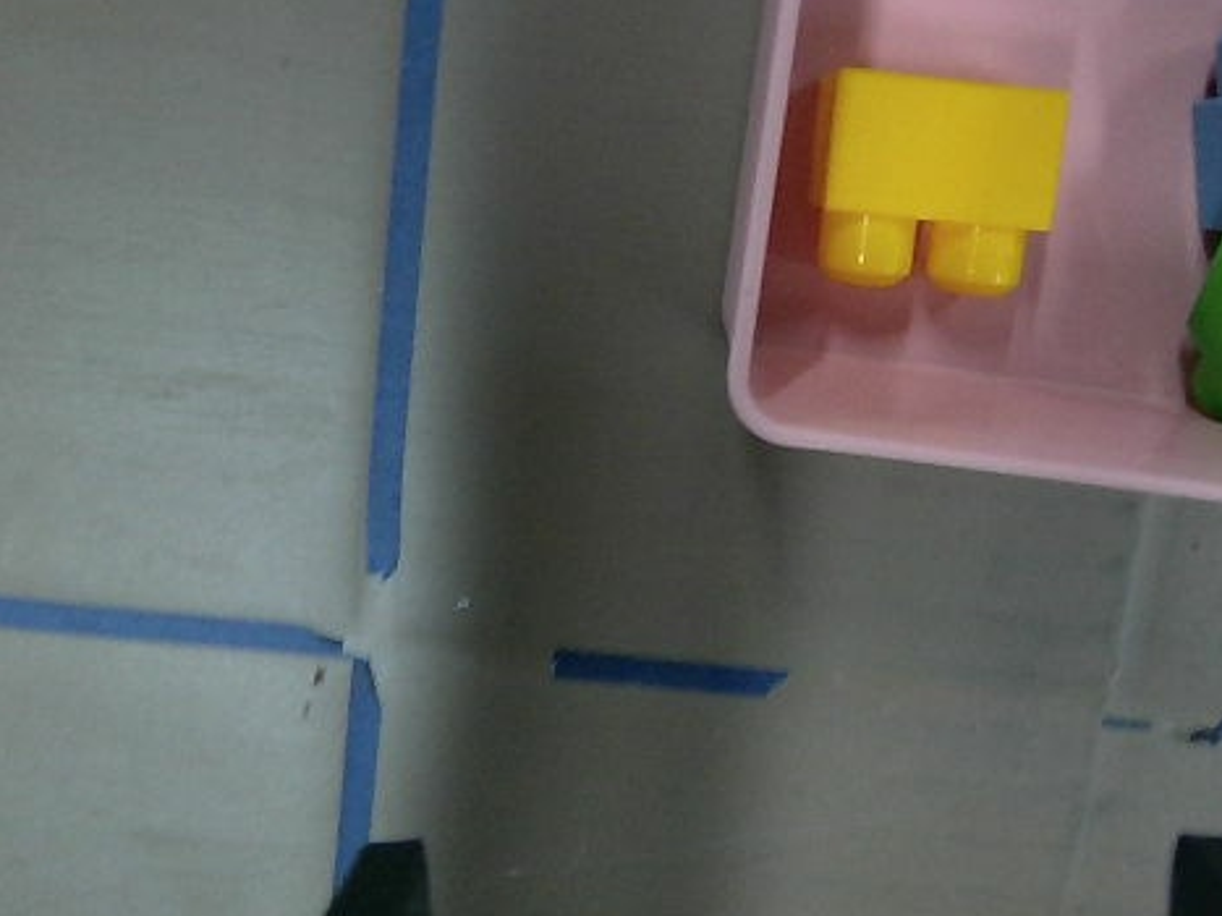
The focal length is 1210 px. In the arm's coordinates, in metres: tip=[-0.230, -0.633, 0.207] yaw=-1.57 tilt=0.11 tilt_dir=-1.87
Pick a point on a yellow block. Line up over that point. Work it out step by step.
Yellow block: at (917, 150)
Where the gripper would land: (679, 504)
Offset right in the picture ≈ 0.064 m
Offset up in the picture ≈ 0.103 m
Picture right, in the arm's axes = (cos(yaw), sin(yaw)) = (cos(-1.57), sin(-1.57)) = (0.001, -1.000)
Picture up, in the arm's axes = (-sin(yaw), cos(yaw)) = (1.000, 0.001)
Move = offset right * picture right + offset up * picture up = 0.064 * (0.001, -1.000) + 0.103 * (1.000, 0.001) = (0.103, -0.064) m
New position = tip + move = (-0.230, -0.633) + (0.103, -0.064) = (-0.127, -0.697) m
Distance to move = sqrt(0.103^2 + (-0.064)^2) = 0.121 m
Lined up before moving (within 0.02 m)? 0.121 >= 0.02, so no
